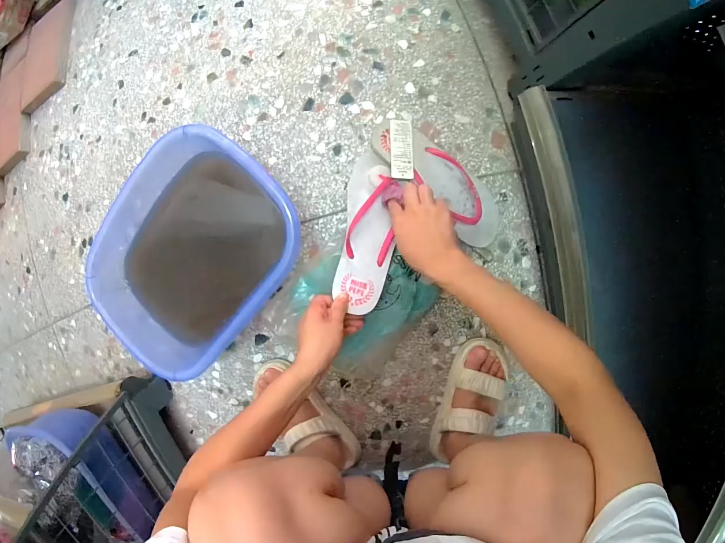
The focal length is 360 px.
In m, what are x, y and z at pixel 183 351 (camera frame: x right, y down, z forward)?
(-0.299, 0.127, 0.525)

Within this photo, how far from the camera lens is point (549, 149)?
403mm

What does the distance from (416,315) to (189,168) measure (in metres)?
0.507

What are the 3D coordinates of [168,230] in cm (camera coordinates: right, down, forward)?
(-36.4, -8.4, 59.5)

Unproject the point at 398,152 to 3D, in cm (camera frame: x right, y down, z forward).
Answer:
(5.3, -18.0, 51.1)

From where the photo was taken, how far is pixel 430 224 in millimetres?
442

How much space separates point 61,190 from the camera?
560 mm

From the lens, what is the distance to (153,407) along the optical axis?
0.527 metres

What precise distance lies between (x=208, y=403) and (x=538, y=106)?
748 millimetres

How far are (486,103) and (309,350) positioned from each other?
0.487m

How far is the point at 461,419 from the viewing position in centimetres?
51.6

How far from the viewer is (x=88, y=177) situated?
560mm

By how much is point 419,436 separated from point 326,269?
36.7cm

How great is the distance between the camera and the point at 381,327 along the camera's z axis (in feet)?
1.781

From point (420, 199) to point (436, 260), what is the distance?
0.309 ft

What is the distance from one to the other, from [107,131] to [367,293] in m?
0.630

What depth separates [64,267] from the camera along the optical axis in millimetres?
586

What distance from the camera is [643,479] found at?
0.560ft
